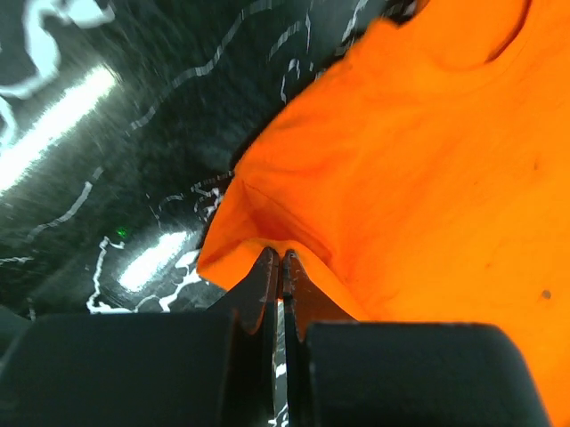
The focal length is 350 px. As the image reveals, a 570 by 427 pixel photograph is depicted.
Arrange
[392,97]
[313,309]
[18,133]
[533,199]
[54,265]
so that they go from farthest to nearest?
1. [533,199]
2. [392,97]
3. [54,265]
4. [18,133]
5. [313,309]

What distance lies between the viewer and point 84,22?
162 millimetres

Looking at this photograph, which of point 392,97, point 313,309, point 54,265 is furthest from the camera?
point 392,97

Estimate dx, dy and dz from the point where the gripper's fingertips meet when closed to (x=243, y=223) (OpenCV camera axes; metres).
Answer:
(-0.024, -0.015, 0.061)

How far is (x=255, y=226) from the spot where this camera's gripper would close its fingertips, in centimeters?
6.9

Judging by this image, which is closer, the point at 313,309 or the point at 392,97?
the point at 313,309

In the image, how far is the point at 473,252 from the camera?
0.947ft

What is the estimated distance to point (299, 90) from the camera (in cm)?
20.6

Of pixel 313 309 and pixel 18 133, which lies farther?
pixel 18 133

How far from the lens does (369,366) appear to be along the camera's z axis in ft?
0.101

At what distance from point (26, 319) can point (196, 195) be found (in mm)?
115

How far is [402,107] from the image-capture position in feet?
0.750

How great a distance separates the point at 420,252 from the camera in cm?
27.0

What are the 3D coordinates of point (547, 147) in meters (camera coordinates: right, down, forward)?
(0.212, -0.057, 0.279)

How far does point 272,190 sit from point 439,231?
5.60 inches

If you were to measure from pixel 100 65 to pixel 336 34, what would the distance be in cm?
13.1

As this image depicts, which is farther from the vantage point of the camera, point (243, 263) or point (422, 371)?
point (243, 263)

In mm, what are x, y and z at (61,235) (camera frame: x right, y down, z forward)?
(-120, 10, 183)

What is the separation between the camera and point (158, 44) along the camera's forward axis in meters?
0.175

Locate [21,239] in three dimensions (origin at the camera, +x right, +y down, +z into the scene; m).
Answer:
(-0.137, 0.012, 0.177)

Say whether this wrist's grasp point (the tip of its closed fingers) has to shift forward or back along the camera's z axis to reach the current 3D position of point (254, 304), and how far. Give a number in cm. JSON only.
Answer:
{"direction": "back", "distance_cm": 6.2}

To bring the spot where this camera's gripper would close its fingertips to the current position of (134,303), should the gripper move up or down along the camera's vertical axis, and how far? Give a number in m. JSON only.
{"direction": "down", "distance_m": 0.033}

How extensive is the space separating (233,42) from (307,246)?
0.130 meters

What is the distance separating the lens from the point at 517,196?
283 mm

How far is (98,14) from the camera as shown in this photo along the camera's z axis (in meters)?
0.163

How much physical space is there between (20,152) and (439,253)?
11.09 inches

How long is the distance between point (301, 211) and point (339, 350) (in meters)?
0.191
